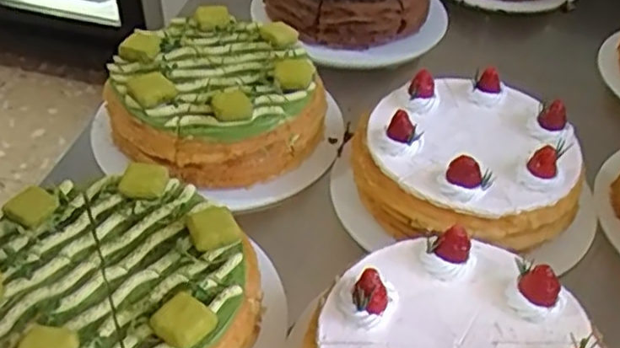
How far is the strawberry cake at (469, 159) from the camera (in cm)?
53.2
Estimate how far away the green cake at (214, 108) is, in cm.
56.6
